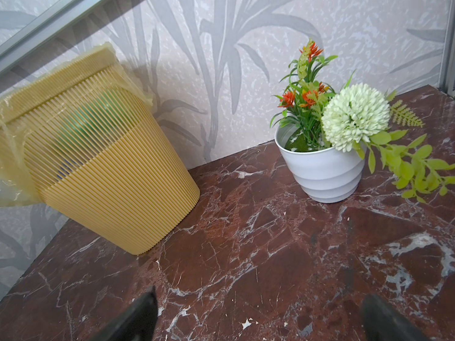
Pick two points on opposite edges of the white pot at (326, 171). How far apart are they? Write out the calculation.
Real span: about 12.5 cm
Opposite edges: (280, 152), (357, 185)
Apparent span = sqrt((357 - 280)^2 + (185 - 152)^2) = 84 px
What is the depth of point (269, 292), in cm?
28.0
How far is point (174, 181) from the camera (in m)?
0.43
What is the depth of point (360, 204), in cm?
31.5
